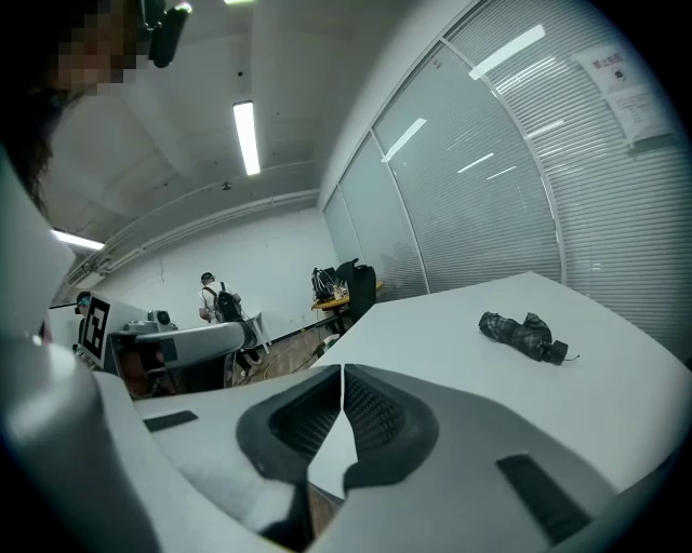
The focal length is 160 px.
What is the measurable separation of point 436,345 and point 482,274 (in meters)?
0.871

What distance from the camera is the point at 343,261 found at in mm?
3112

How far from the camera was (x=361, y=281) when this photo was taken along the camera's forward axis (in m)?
1.277

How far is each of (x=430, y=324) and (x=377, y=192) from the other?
1.538 m

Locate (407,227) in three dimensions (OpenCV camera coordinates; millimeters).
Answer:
(571, -496, 1458)

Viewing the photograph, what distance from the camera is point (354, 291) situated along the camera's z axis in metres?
1.410

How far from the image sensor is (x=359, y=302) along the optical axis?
133.6 cm

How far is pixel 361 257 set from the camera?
2.427 metres

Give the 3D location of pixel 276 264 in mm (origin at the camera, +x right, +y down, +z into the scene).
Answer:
(-1366, -300, 3012)

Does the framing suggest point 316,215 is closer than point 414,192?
No

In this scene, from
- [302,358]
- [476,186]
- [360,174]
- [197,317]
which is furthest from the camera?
[197,317]

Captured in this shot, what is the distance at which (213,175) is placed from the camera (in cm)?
210.7

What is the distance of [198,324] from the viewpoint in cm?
244.8

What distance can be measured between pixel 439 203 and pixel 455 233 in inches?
10.26

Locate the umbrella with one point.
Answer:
[524,335]

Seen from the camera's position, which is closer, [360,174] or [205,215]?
[360,174]

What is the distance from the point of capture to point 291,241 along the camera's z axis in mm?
3109

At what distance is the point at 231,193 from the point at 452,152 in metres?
3.461
